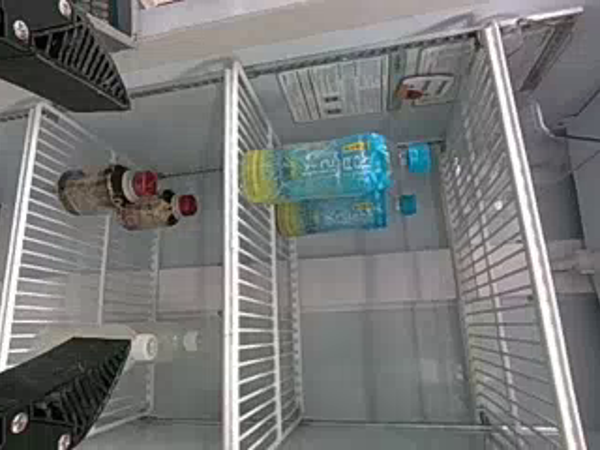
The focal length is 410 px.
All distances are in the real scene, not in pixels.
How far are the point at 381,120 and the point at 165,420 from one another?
2.050ft

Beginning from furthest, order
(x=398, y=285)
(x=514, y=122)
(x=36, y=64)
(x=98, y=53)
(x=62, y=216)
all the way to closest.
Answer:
(x=398, y=285) → (x=62, y=216) → (x=514, y=122) → (x=98, y=53) → (x=36, y=64)

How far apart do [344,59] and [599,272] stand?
0.498 m

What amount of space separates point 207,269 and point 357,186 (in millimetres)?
435

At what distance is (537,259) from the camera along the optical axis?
0.365 m

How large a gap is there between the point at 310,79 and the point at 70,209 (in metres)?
0.373

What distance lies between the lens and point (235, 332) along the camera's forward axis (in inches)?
15.43

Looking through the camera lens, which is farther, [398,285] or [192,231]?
[192,231]

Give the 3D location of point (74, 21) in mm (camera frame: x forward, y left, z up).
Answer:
(124, 72, 65)

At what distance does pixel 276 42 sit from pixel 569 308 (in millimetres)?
597

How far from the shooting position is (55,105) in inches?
21.54

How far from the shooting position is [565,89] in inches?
23.38

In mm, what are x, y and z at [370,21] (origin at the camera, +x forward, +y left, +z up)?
(444, -76, 221)

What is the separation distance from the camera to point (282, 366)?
0.661m

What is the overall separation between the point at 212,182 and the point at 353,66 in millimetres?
402

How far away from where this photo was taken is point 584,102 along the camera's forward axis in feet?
2.065

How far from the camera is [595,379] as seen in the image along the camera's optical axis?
63.3 centimetres

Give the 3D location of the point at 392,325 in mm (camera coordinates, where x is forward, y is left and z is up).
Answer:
(700, -156, -170)

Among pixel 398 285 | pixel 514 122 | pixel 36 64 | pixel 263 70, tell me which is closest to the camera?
pixel 36 64

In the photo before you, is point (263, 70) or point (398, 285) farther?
point (398, 285)

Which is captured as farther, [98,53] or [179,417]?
[179,417]

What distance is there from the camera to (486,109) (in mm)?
471

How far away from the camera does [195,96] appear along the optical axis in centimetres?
55.7
